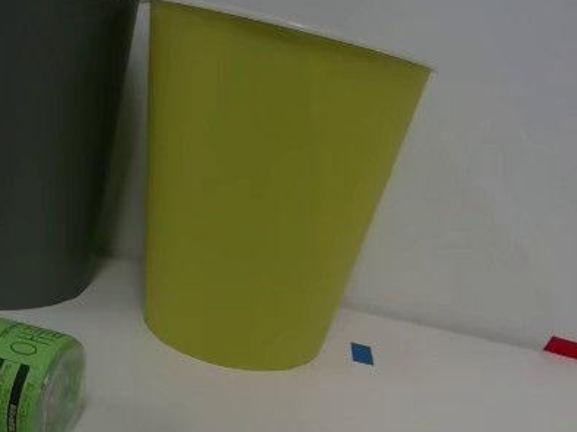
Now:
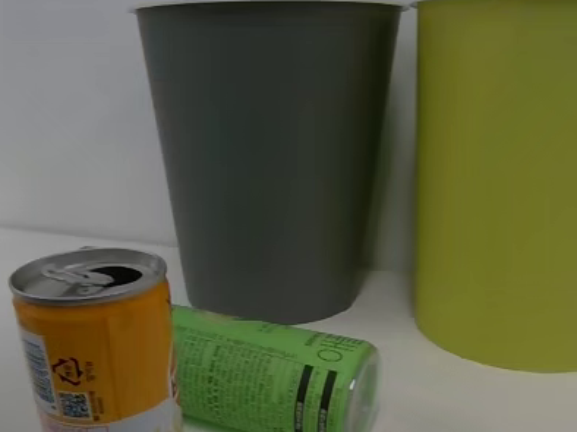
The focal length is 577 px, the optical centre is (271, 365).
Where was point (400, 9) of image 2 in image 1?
[137, 1]
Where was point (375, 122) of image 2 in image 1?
[108, 110]
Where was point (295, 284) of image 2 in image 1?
[14, 267]
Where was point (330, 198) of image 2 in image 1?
[55, 180]
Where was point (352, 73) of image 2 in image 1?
[80, 55]
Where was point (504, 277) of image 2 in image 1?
[219, 281]
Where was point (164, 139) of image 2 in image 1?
out of view
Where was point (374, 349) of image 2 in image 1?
[77, 344]
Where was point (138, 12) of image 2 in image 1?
out of view
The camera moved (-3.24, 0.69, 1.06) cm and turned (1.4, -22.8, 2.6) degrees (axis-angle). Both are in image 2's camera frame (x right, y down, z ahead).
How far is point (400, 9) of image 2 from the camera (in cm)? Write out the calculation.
In image 1: (137, 1)
Lens distortion: too large to triangulate
Estimated depth ≈ 39.7 cm
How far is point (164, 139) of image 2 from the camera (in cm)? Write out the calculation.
In image 1: out of view, so can't triangulate
Estimated depth ≈ 43.6 cm
